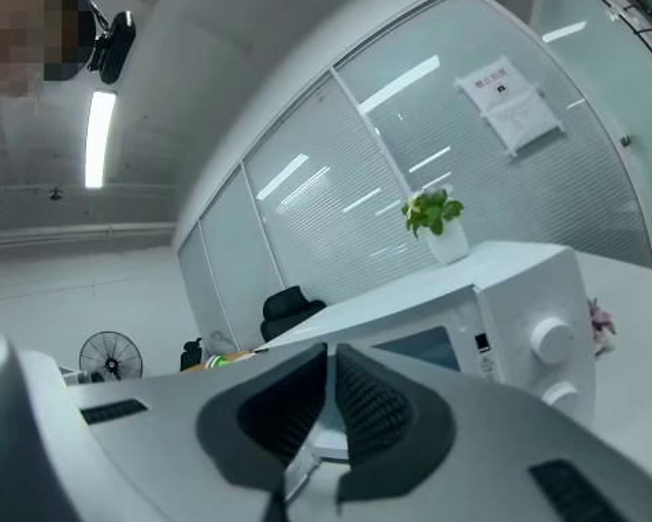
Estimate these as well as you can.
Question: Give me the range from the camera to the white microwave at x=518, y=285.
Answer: Its depth is about 5.3 inches.

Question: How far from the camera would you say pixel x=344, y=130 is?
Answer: Close to 43.2 inches.

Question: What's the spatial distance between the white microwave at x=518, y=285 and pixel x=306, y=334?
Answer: I'd say 10.8 inches.

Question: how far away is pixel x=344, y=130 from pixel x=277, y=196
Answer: I get 26.4 inches.

